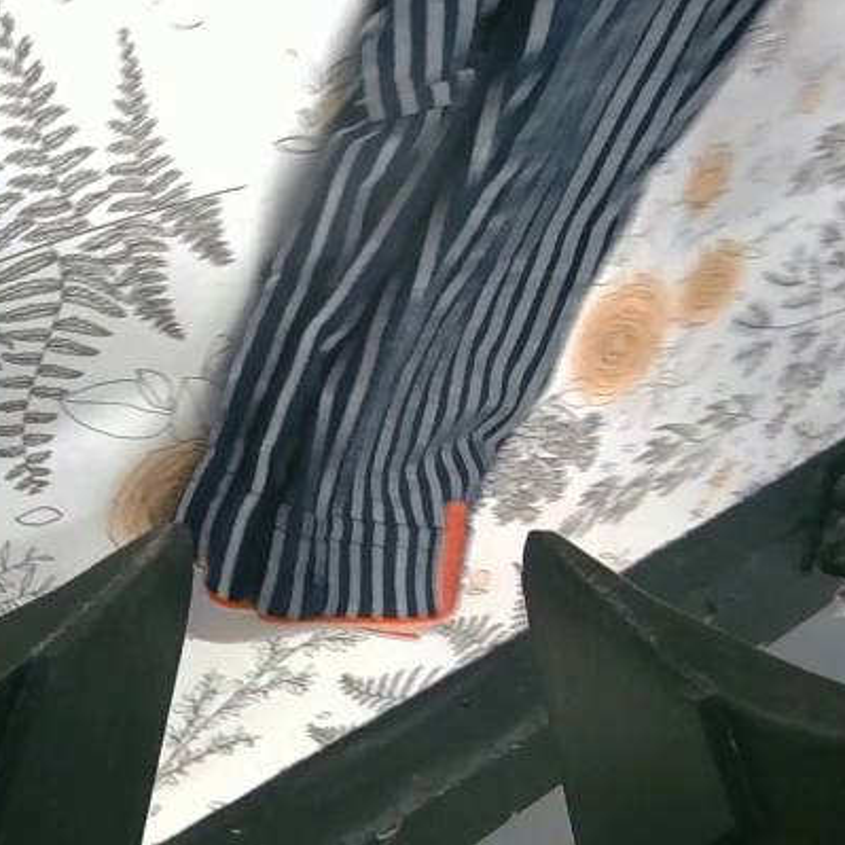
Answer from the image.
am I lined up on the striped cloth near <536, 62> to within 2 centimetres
No
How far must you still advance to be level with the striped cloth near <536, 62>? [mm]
84
